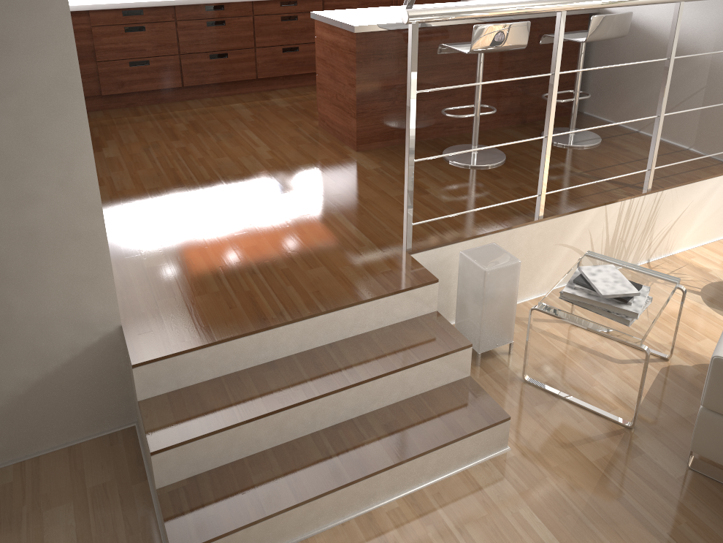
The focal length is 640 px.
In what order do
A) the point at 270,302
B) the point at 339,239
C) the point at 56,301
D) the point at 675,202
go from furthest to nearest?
1. the point at 675,202
2. the point at 339,239
3. the point at 270,302
4. the point at 56,301

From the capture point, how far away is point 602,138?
13.8 feet

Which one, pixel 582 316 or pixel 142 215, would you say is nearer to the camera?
pixel 582 316

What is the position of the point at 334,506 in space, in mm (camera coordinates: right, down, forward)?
(-87, 738, 2189)

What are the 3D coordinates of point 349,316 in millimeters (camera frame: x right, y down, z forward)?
(-46, 170, 2527)

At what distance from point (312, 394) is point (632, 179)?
2323 mm

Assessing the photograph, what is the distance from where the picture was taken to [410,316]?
267 cm

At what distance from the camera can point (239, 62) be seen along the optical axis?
505 centimetres

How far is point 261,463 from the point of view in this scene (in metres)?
2.24

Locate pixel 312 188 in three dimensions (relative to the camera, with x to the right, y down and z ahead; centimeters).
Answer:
(-27, -45, 347)

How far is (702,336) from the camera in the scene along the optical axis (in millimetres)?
3085

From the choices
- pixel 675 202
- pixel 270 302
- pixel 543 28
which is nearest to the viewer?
pixel 270 302

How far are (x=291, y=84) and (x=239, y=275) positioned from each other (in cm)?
314

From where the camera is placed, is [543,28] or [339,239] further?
[543,28]

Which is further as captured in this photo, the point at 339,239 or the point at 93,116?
the point at 93,116

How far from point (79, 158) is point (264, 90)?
136 inches

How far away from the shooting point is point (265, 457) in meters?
2.26

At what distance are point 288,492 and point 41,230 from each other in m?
1.16

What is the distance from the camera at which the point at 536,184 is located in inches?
138

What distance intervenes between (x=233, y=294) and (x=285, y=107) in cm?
268

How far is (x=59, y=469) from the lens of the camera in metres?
2.42

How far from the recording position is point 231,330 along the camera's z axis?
2355mm

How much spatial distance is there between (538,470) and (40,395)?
1790 millimetres
